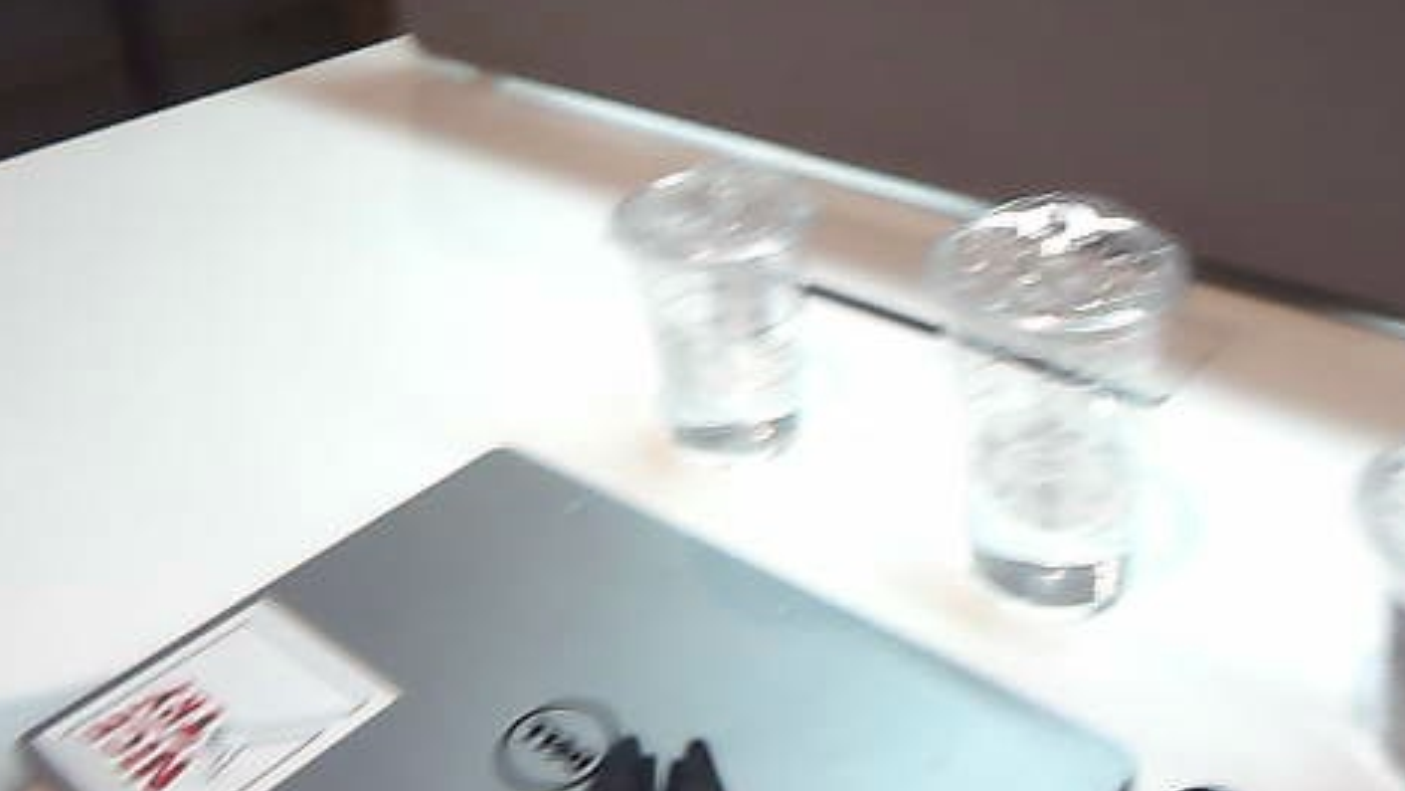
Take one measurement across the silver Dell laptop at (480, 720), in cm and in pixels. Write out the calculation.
Real size: about 35.9 cm
Edge pixels: (52, 720), (1063, 720)
Size in the image = 1063 - 52 = 1011 px
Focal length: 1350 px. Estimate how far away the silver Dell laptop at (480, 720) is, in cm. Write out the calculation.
Distance = focal length * real size / size in the image = 1350 * 35.9 / 1011 = 47.9 cm
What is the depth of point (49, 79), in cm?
267.0
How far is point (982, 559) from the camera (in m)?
0.549
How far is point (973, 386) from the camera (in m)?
0.507
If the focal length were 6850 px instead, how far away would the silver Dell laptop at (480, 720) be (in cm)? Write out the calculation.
Distance = focal length * real size / size in the image = 6850 * 35.9 / 1011 = 243.2 cm
